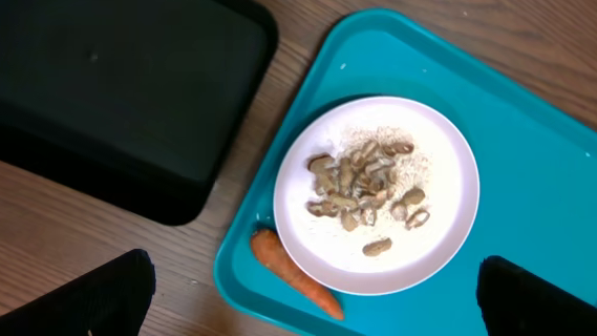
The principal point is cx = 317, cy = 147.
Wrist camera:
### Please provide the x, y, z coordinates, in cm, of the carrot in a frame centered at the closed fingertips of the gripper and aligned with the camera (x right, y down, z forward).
(-4.1, 5.3, 19.9)

